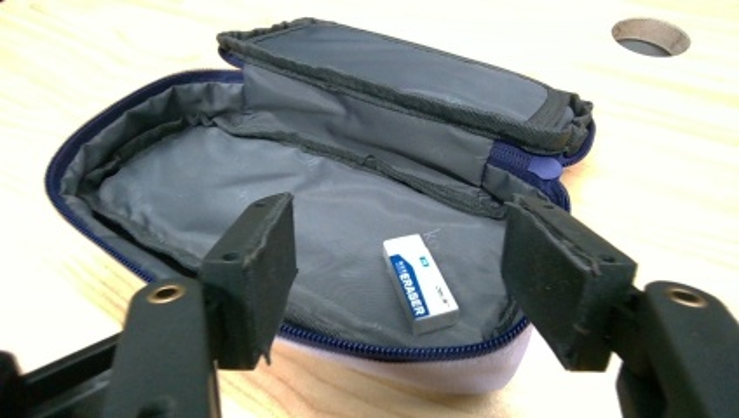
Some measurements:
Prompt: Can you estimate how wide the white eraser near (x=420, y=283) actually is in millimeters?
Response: ~19 mm

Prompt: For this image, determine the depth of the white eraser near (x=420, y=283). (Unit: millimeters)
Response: ~162 mm

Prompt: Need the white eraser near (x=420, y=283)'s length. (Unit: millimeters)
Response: ~43 mm

